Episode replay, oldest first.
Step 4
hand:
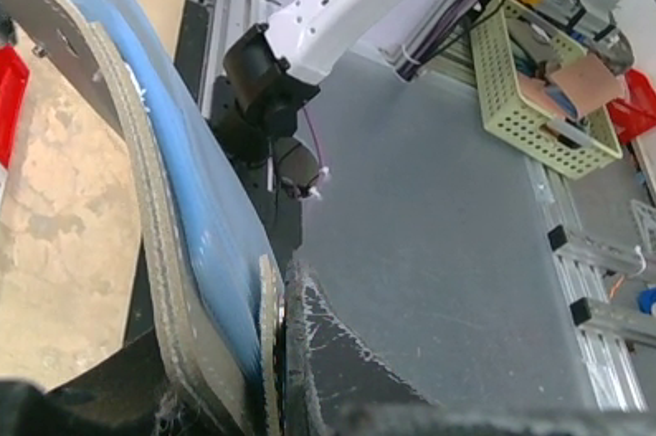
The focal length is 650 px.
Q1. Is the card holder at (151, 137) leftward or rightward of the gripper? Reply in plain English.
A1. Left, that's it.

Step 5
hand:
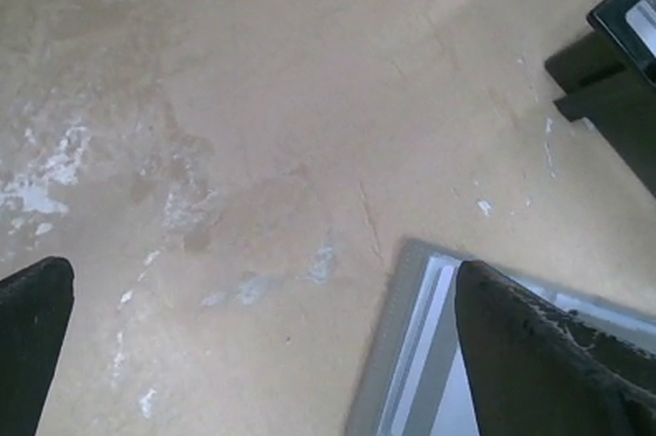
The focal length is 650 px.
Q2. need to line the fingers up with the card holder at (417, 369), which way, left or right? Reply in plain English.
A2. I'm going with right.

